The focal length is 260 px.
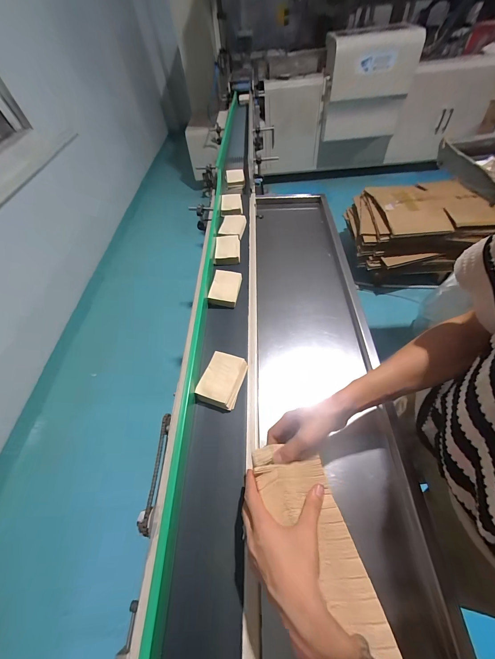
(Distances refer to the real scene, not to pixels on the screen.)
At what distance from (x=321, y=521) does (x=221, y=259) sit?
0.628 metres

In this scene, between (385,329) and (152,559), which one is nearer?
(152,559)

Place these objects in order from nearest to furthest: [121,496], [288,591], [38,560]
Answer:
1. [288,591]
2. [38,560]
3. [121,496]

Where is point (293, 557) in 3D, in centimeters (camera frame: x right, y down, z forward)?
(5.0, 25.0, 28.4)

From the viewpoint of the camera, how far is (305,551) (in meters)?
0.288

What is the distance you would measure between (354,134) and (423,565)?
2.786 m

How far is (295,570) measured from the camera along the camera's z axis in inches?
10.82

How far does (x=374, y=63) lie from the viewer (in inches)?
75.59

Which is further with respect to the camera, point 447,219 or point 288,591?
point 447,219

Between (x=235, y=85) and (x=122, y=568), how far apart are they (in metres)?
2.735

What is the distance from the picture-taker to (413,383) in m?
0.366

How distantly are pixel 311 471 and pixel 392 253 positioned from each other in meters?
1.579

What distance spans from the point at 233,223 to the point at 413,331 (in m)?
1.315

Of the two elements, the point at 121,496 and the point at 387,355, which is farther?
the point at 387,355

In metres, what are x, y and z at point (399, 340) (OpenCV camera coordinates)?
(0.922, 0.069, 1.565)

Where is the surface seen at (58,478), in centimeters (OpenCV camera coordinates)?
(-75.9, 59.8, 104.0)

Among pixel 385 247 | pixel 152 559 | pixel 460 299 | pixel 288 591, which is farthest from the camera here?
pixel 385 247

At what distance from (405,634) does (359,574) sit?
271mm

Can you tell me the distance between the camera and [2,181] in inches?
52.41

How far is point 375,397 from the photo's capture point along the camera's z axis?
37.1 centimetres

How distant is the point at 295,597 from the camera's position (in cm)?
25.8

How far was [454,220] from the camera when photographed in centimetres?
143.9

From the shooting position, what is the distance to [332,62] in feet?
6.648
